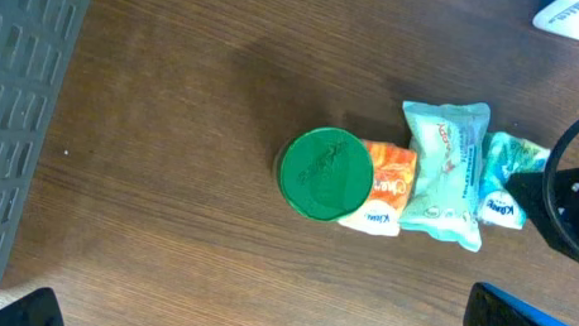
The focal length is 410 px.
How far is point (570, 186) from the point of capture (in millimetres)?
305

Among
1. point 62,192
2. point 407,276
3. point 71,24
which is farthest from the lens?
point 407,276

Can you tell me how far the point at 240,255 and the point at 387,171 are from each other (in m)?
0.147

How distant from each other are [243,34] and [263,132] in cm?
8.8

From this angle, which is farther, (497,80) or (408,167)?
(497,80)

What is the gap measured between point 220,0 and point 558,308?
41.9cm

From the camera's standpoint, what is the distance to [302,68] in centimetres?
36.8

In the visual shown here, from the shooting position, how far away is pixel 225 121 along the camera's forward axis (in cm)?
36.2

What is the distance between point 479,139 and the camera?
36.0 centimetres

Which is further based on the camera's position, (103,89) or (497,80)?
(497,80)

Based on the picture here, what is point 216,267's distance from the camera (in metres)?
0.362

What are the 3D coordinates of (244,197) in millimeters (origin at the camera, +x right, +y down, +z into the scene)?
(-40, 31, 364)

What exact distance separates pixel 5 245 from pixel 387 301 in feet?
1.103

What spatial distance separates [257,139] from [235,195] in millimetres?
53

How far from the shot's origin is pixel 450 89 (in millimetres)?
381

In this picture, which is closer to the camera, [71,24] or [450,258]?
[71,24]

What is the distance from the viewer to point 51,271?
348 millimetres

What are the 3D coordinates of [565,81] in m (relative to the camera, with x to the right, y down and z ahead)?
(0.255, -0.075, 0.391)

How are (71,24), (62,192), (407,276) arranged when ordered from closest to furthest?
(71,24) → (62,192) → (407,276)

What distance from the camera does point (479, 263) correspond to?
15.15 inches

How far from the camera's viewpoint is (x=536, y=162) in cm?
35.4

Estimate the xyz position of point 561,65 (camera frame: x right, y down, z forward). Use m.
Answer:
(0.251, -0.091, 0.390)

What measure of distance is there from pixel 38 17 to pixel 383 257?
0.330 m
